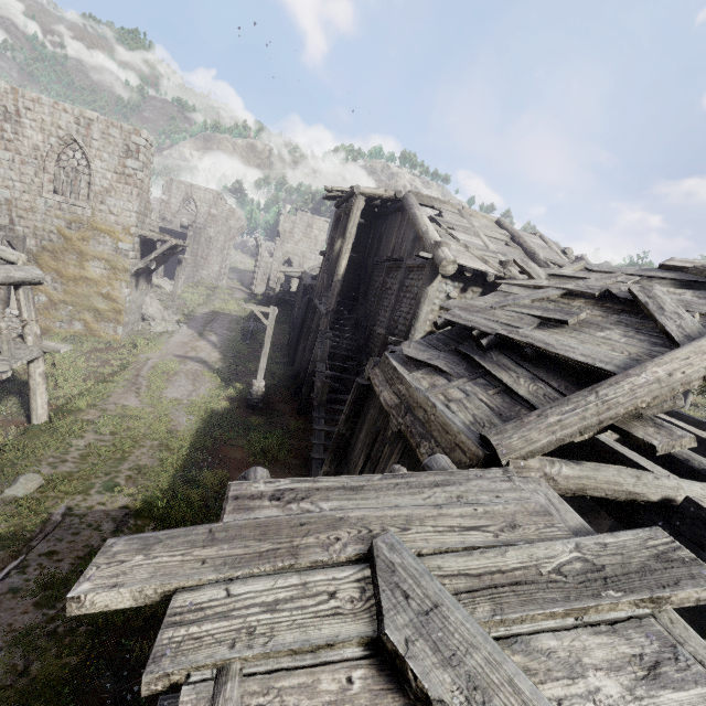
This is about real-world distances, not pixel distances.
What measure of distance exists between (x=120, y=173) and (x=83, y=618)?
19847 mm

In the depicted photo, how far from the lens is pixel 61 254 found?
18438 mm

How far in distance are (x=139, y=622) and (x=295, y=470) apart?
6334 mm

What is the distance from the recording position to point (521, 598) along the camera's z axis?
205cm

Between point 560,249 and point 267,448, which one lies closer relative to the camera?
point 267,448

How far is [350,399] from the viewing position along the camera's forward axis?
8516mm

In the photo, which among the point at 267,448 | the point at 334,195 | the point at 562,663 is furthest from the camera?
the point at 334,195

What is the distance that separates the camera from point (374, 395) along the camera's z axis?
25.5 feet

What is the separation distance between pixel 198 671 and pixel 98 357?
20.1 meters

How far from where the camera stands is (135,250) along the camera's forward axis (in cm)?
1986

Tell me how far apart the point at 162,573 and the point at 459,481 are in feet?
7.93

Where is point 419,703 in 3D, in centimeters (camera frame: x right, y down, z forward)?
(29, 153, 155)

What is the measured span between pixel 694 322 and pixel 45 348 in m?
15.4

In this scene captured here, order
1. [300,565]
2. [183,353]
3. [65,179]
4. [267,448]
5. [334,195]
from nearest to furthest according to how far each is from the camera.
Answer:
[300,565]
[267,448]
[334,195]
[183,353]
[65,179]

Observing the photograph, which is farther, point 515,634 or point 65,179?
point 65,179

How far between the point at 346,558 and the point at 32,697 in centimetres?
629

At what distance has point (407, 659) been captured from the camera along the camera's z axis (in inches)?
64.6

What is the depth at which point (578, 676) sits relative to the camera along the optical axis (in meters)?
1.74

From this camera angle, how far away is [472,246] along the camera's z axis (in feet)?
41.5

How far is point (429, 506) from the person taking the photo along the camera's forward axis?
9.44 ft

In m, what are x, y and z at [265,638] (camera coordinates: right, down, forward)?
(-0.44, 1.43, 1.77)

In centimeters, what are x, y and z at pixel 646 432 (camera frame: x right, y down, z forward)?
(306, 83, 367)

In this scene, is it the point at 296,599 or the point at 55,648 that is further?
the point at 55,648
